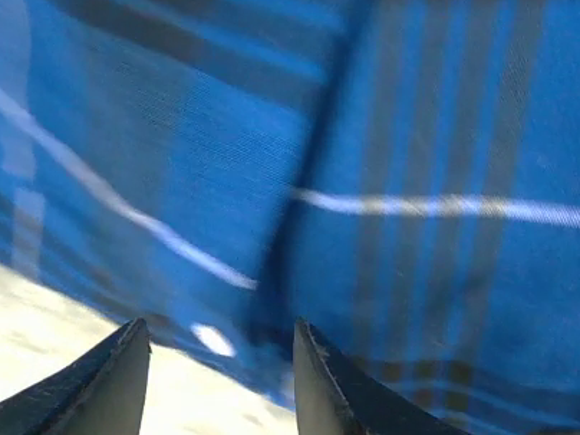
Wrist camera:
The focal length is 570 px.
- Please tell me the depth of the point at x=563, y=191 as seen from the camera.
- Approximately 0.130 m.
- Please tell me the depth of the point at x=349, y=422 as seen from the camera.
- Approximately 0.081 m.
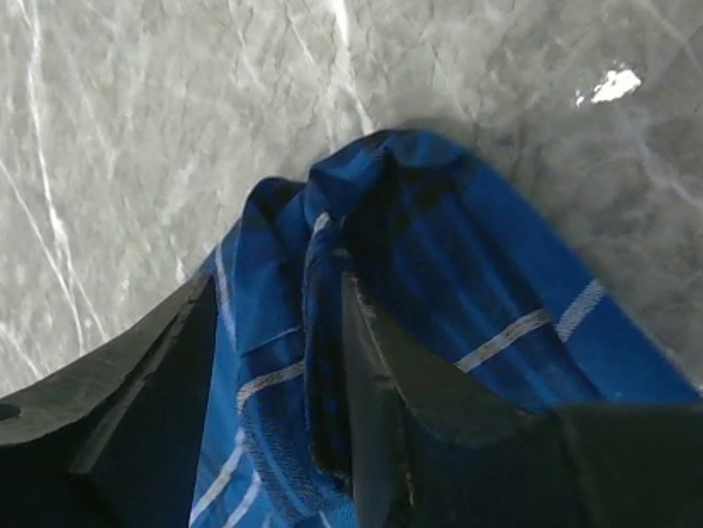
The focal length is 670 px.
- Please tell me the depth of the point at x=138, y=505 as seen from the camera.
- Approximately 0.085 m.
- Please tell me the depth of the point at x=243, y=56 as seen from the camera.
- Approximately 0.208 m.
